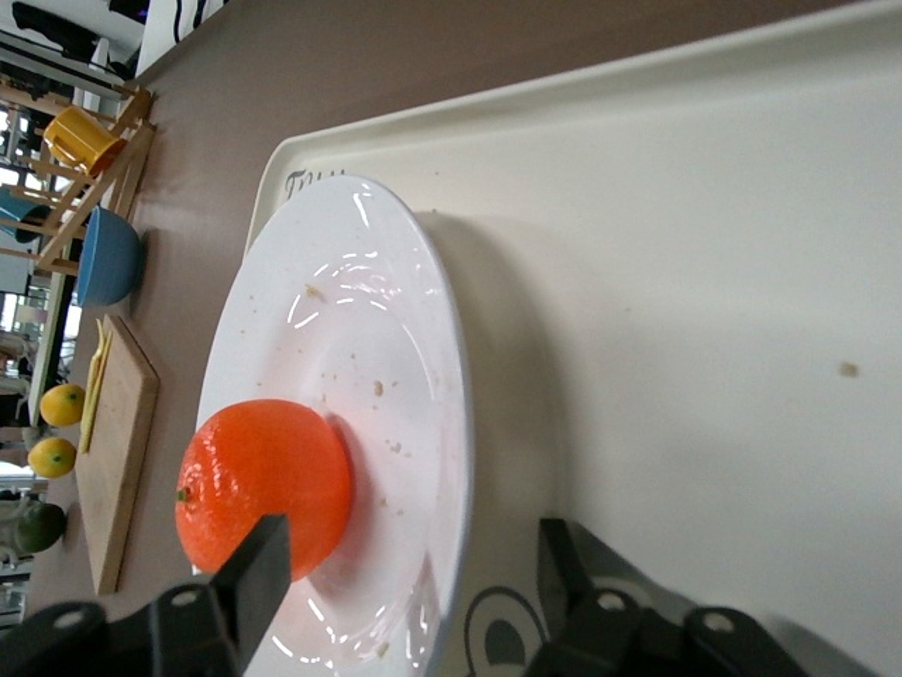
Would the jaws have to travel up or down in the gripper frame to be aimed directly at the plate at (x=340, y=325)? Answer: It's up in the gripper's frame.
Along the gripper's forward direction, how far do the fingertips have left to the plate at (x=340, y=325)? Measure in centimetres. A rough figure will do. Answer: I'd say 8 centimetres.
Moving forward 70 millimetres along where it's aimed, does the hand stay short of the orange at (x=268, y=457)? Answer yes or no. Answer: no
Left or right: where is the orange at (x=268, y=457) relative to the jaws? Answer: Left, judging by the image.
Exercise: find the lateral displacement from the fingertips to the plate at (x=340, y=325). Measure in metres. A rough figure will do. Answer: 0.04 metres to the left, approximately.
